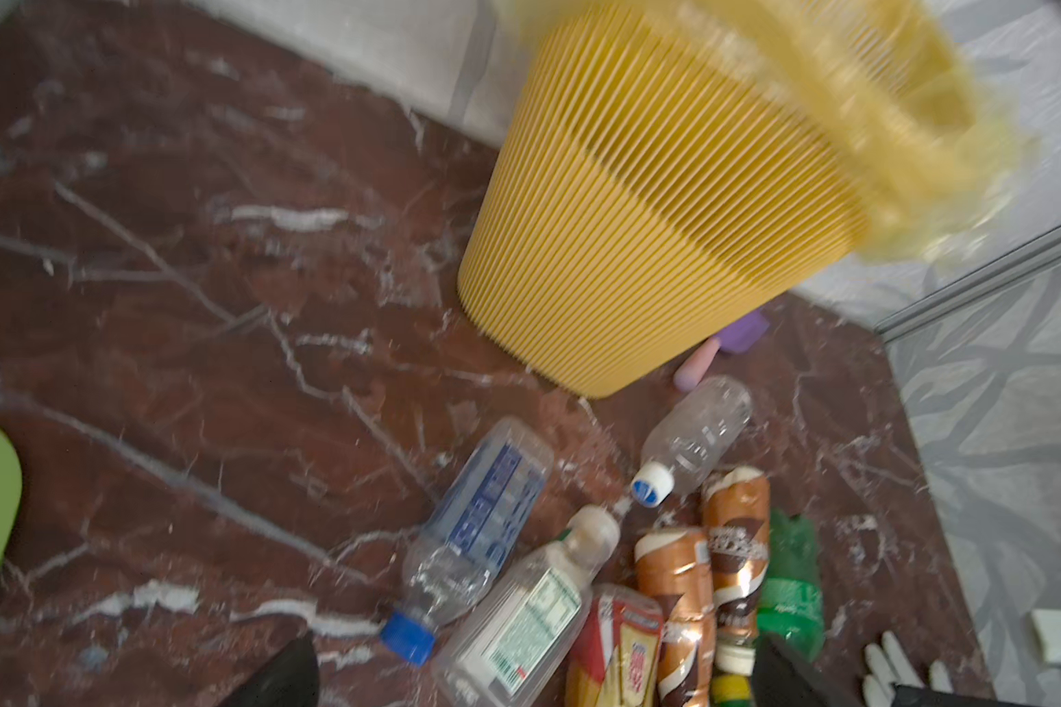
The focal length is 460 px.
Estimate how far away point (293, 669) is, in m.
0.086
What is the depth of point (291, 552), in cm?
30.1
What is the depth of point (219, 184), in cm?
37.1
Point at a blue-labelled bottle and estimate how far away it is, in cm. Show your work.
Pixel: (462, 548)
Edges: (430, 518), (502, 566)
Apparent size = sqrt((502 - 430)^2 + (566 - 518)^2) = 87 px
Real size ≈ 5.5 cm
Distance from the camera = focal length * real size / apparent size = 460 * 5.5 / 87 = 29.1 cm
